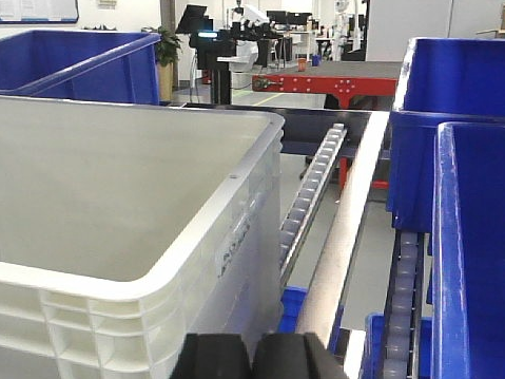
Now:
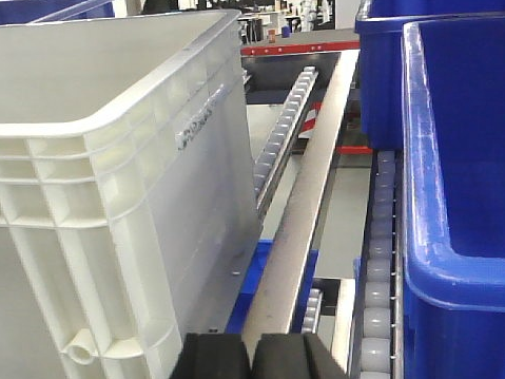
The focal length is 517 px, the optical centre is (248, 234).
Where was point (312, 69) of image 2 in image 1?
[341, 126]
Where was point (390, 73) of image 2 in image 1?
[420, 163]
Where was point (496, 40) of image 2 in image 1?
out of view
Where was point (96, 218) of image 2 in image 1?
[139, 362]
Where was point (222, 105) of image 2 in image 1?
[259, 213]
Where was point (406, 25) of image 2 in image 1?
[440, 126]
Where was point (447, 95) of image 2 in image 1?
[474, 194]
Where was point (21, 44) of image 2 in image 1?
[71, 119]
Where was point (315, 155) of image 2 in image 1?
[340, 235]
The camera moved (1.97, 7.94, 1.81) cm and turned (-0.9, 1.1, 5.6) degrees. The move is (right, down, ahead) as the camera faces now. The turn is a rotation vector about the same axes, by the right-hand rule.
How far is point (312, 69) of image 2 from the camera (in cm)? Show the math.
Same point in image 1: (341, 126)
Lens distortion: small
Without the rotation = (341, 126) rotated by (0.9, -1.1, -5.6) degrees = (320, 110)
Shift in y = 110 − 69 = 41 px
Pixels from centre = 110 − 234 = -124 px
Depth = (focal length × move down − pixels from centre × move ahead) ÷ shift = (517 × 7.94 − (-124) × 1.81) ÷ 41 = (4104.98 − (-224.44)) ÷ 41 = 4329.42 ÷ 41 = 105.6 cm
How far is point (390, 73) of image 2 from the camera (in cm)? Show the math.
Same point in image 1: (420, 163)
Lens distortion: small
Without the rotation = (420, 163) rotated by (0.9, -1.1, -5.6) degrees = (401, 139)
Shift in y = 139 − 73 = 66 px
Pixels from centre = 139 − 234 = -95 px
Depth = (focal length × move down − pixels from centre × move ahead) ÷ shift = (517 × 7.94 − (-95) × 1.81) ÷ 66 = (4104.98 − (-171.95)) ÷ 66 = 4276.93 ÷ 66 = 64.8 cm
